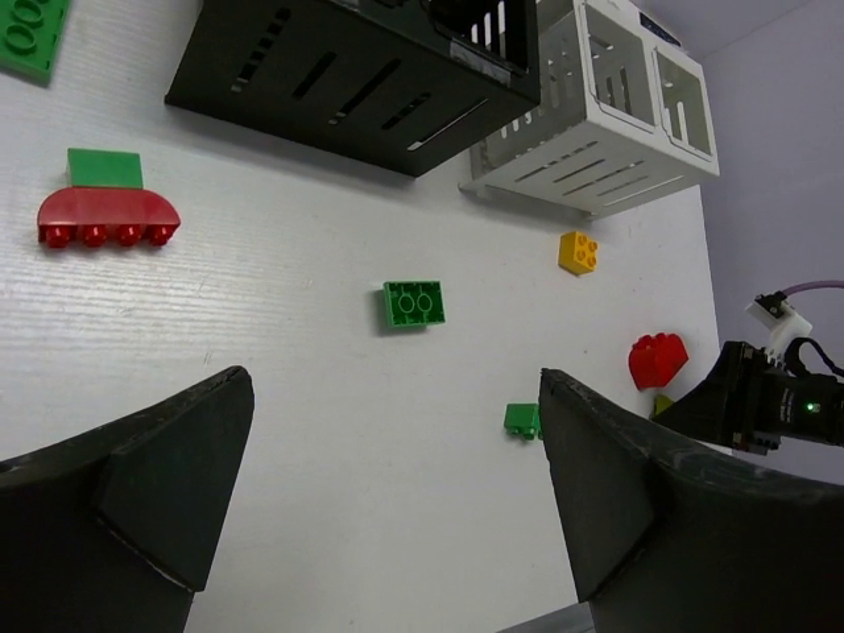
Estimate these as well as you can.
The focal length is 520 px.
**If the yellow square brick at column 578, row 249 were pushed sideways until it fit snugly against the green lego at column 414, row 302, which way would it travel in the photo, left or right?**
left

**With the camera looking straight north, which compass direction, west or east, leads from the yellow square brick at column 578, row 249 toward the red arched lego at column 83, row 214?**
west

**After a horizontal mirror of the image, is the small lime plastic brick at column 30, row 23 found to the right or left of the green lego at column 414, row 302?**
right

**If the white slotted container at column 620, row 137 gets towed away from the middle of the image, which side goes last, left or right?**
left

